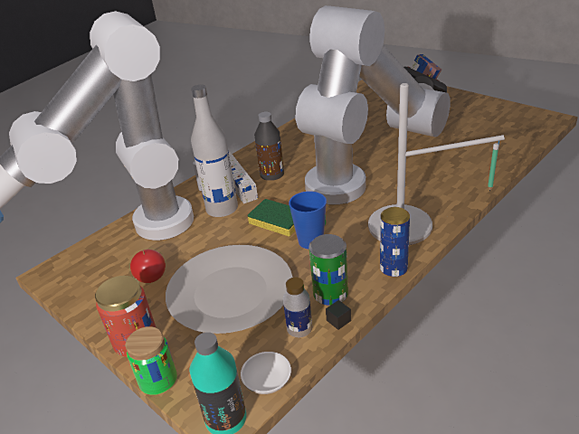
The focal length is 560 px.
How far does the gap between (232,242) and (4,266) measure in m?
1.64

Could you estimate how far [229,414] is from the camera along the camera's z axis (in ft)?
2.67

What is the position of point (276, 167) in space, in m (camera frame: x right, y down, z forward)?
(-0.032, -0.121, 1.390)

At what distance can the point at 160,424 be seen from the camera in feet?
5.63

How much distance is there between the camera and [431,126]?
1342mm

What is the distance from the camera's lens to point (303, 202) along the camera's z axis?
1177 mm

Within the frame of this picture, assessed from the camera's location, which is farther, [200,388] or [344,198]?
[344,198]

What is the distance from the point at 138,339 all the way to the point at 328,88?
64.0 cm

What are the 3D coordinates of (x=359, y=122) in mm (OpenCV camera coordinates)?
(152, -205, 1227)

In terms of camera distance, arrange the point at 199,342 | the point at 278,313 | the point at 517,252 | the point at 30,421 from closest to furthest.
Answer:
the point at 199,342 → the point at 278,313 → the point at 30,421 → the point at 517,252

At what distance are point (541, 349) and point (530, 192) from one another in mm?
919

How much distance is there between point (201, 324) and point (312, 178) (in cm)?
47.8

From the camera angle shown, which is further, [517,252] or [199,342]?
[517,252]

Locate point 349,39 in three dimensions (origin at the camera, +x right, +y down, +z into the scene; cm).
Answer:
(12.1, -35.8, 113.6)

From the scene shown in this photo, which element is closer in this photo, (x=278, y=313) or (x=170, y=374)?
(x=170, y=374)

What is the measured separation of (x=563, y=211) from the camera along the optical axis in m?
2.38

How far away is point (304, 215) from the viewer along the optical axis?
111.4cm

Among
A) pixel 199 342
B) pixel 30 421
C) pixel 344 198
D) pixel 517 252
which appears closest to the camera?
pixel 199 342

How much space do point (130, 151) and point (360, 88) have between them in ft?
2.99

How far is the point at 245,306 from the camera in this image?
105.3 cm

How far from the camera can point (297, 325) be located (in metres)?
0.97

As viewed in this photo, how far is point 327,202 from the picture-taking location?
4.239 ft

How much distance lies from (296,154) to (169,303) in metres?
0.61
